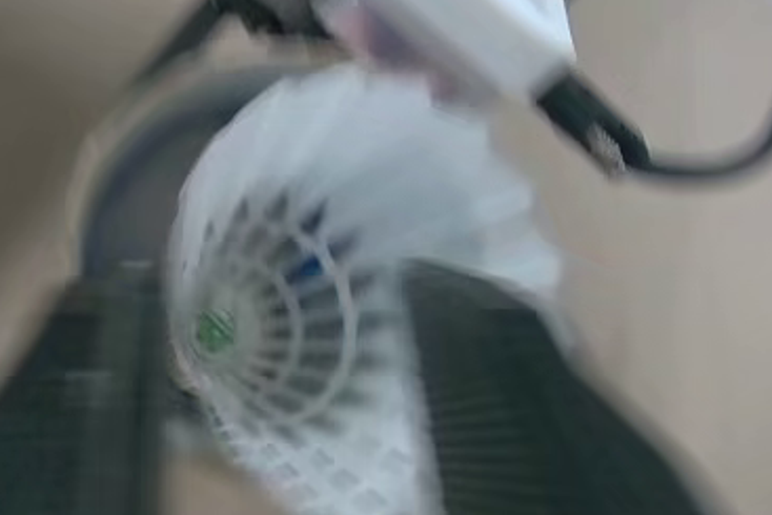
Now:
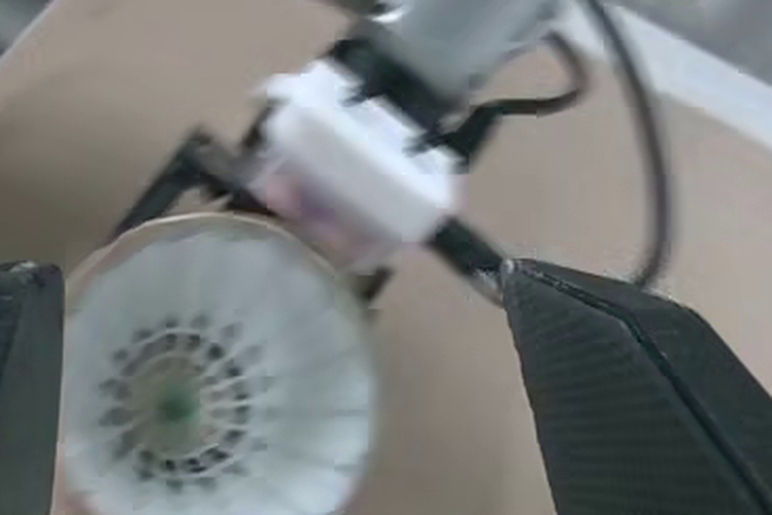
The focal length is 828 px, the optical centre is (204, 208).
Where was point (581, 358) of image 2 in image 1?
on the gripper
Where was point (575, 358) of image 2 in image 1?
on the gripper
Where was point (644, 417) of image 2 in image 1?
on the gripper
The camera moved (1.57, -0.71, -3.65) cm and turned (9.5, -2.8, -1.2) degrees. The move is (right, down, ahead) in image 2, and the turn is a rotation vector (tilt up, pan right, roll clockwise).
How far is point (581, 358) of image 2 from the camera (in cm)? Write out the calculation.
Same point in image 1: it moves with the camera, so can't triangulate
Estimated depth ≈ 8.3 cm
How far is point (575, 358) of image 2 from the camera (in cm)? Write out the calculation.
Same point in image 1: it moves with the camera, so can't triangulate
Estimated depth ≈ 8.4 cm
